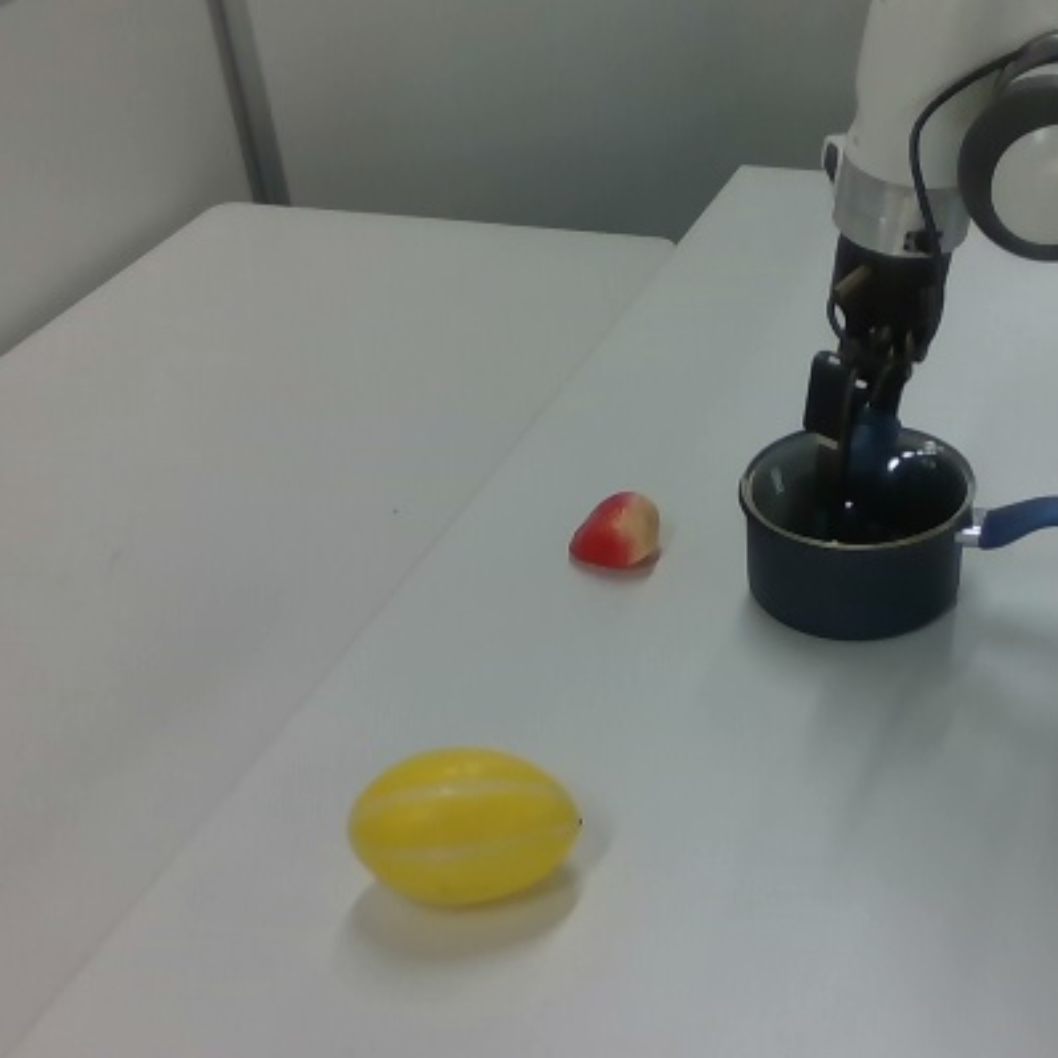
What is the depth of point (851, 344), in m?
1.072
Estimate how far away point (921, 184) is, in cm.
99.0
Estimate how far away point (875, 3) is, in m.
0.949
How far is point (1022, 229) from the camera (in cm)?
89.2
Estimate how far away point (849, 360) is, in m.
1.055
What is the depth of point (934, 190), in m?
0.988
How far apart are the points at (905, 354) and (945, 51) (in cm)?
24.4
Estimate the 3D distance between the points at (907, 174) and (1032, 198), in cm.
12.5
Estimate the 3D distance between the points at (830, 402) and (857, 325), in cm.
5.3
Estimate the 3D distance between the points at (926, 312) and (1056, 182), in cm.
19.9
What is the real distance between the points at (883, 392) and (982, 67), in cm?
28.4
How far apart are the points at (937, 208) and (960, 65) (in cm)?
9.1
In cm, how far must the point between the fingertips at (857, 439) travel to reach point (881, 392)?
4.3
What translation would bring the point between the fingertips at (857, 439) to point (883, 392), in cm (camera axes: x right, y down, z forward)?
2.1, -3.6, 1.2
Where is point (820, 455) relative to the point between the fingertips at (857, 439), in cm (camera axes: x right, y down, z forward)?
-3.1, 1.5, -4.2
